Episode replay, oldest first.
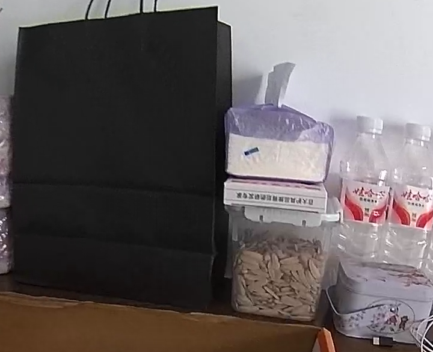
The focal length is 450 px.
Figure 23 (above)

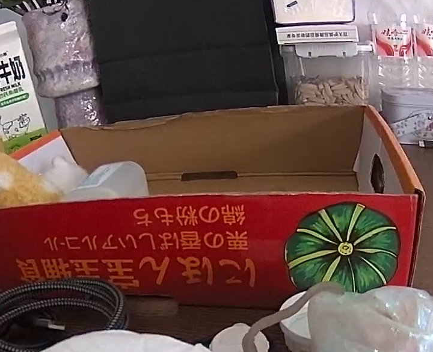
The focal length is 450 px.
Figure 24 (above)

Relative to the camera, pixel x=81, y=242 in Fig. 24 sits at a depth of 24.9 cm.
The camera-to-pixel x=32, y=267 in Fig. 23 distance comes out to 52.8 cm.
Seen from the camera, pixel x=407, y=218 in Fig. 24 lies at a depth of 20.5 cm.
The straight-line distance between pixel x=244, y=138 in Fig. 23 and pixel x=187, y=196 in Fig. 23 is 9.0 cm.
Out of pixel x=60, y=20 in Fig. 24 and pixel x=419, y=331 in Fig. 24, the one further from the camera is pixel x=60, y=20 in Fig. 24.
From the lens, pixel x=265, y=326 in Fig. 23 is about 30.2 cm away.
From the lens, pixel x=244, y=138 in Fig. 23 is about 43.6 cm away.
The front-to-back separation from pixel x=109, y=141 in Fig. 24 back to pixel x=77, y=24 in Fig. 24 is 16.2 cm.
